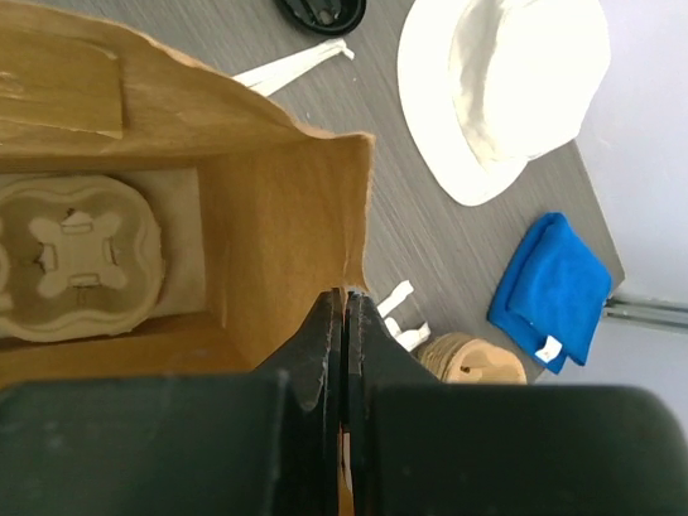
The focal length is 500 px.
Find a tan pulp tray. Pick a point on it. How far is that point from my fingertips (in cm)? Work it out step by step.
Where the fingertips would meet: at (348, 306), depth ≈ 14.9 cm
Tan pulp tray: at (57, 260), depth ≈ 30.7 cm
Ahead = object depth - fingertip depth = 30.7 - 14.9 = 15.8 cm
Right of the fingertips ≈ -18.5 cm
Down from the fingertips ≈ -0.9 cm
Total distance = √(ahead² + right² + down²) = √(15.8² + (-18.5)² + (-0.9)²) = 24.3 cm
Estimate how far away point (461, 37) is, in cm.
49.0
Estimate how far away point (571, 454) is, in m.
0.032
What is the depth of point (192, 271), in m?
0.361
